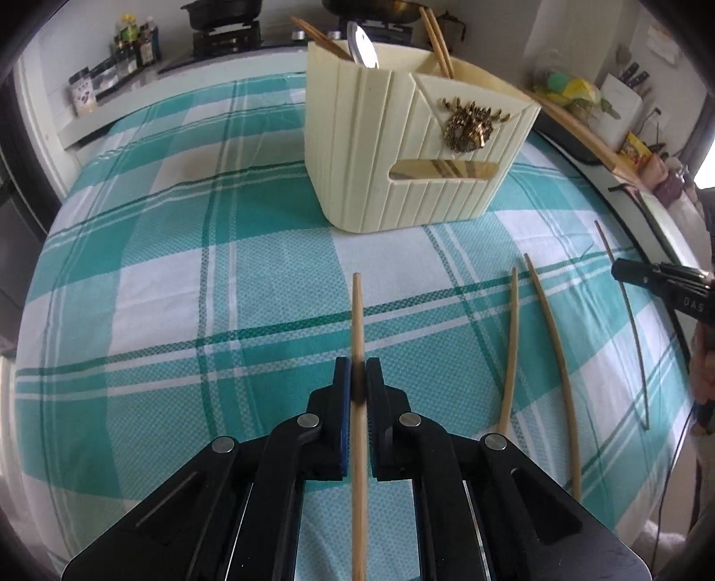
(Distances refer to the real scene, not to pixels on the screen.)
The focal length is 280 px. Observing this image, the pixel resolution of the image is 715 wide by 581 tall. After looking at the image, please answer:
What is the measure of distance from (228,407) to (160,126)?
0.439 meters

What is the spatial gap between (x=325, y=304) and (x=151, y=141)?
36.8 cm

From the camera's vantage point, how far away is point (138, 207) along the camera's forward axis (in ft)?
0.663

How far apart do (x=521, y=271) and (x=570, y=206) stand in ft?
0.711

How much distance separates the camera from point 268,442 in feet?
0.206

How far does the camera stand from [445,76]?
0.639 feet

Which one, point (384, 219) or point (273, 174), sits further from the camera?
point (273, 174)

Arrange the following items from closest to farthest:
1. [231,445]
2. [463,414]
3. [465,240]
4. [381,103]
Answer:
[231,445], [381,103], [463,414], [465,240]

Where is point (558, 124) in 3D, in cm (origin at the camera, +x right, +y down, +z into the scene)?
(42.1, -35.6, 36.8)

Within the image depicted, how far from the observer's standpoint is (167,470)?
0.107 m

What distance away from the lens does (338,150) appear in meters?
0.153

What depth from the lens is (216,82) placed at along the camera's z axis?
363 millimetres

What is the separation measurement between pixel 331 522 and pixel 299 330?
0.377ft

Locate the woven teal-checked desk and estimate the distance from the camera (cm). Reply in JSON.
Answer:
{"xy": [178, 267], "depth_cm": 17.4}

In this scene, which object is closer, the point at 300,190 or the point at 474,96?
the point at 474,96

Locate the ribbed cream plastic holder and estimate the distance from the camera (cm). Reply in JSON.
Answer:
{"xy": [384, 148], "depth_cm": 14.3}

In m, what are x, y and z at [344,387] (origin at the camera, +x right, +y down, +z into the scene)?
(-0.004, 0.032, 0.093)

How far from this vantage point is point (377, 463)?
6.2 cm

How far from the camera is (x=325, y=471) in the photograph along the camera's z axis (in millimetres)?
62
